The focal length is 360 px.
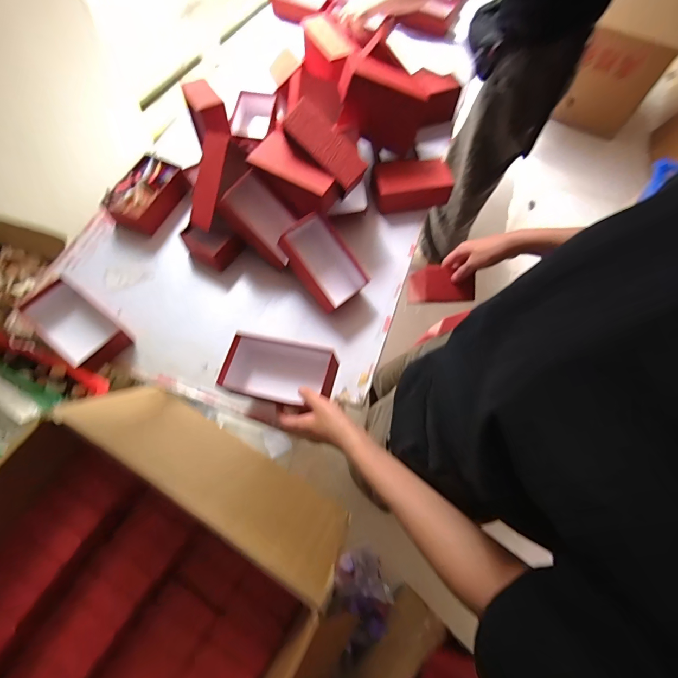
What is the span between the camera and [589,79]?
6.337 ft

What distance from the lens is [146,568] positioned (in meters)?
0.87

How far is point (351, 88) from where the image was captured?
2.352 feet

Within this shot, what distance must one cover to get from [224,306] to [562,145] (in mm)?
2447

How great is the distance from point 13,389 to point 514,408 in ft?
3.77

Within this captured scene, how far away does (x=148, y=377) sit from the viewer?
62.3 cm

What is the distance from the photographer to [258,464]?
1005 millimetres

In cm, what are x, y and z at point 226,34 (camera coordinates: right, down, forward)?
(-67.6, -183.8, 219.8)

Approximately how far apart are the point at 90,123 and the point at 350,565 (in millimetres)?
2112

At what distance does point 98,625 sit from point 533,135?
64.66 inches

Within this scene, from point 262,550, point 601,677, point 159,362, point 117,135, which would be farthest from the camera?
point 117,135

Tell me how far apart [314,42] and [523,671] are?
41.18 inches

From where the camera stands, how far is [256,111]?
35.19 inches

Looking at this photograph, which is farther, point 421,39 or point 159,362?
point 421,39

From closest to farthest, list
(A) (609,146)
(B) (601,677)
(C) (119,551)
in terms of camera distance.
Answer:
(B) (601,677) → (C) (119,551) → (A) (609,146)

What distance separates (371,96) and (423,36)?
54.9 cm

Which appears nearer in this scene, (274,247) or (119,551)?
(274,247)

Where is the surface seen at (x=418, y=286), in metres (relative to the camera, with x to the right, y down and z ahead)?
(0.148, -0.097, 0.678)

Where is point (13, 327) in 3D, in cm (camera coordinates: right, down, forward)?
(-56.8, -1.9, 63.6)

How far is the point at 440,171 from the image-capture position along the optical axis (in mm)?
773

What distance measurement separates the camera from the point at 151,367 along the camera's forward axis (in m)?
0.63

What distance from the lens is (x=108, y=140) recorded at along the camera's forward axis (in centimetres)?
174.7

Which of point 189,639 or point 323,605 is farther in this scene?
point 189,639
